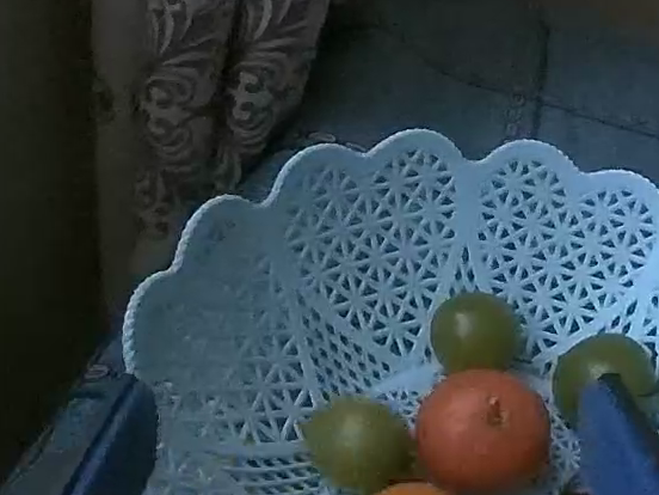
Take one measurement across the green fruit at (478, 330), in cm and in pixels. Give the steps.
True size ≈ 2.9 cm
Edge pixels: (430, 333), (519, 329)
Size in pixels = sqrt((519 - 430)^2 + (333 - 329)^2) = 89 px
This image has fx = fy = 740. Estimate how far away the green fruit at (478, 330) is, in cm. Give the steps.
Depth = focal length * true size / size in pixels = 740 * 2.9 / 89 = 24.1 cm
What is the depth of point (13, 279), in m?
0.30
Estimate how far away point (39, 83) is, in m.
0.28
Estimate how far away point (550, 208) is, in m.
0.26
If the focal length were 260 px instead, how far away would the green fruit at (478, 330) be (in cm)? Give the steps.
Depth = focal length * true size / size in pixels = 260 * 2.9 / 89 = 8.5 cm
